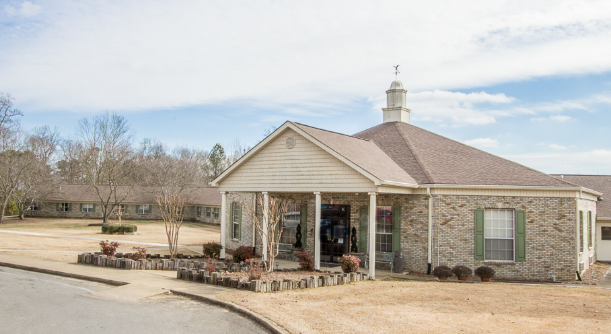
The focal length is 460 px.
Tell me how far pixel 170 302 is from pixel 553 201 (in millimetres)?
13797

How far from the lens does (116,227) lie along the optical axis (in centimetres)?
3485

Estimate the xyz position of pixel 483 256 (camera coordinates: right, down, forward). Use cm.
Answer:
(654, 328, 1707)

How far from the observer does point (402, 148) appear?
2125 centimetres

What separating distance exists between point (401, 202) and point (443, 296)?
6600mm

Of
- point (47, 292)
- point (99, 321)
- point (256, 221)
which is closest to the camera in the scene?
point (99, 321)

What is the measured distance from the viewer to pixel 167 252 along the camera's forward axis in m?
23.1

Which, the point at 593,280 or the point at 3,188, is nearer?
the point at 593,280

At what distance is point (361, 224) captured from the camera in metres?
19.2

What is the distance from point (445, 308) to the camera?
1064cm

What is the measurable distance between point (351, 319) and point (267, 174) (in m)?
9.56

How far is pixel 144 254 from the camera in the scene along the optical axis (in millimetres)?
17180

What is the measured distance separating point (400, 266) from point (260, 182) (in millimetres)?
6240

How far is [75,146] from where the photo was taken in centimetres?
6406

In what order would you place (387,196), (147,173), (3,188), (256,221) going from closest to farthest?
(256,221) → (387,196) → (3,188) → (147,173)

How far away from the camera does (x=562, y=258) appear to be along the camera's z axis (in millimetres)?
16639

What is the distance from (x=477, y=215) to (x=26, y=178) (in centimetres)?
4529

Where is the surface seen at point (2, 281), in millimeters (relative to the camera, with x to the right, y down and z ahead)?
(-8831, 3323, 13164)

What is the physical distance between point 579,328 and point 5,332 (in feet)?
34.2

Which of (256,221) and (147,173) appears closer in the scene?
(256,221)

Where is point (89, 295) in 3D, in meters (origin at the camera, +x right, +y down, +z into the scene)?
(-5.42, 3.24, 11.41)

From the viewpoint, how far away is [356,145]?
1919 centimetres

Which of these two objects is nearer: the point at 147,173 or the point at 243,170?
the point at 243,170
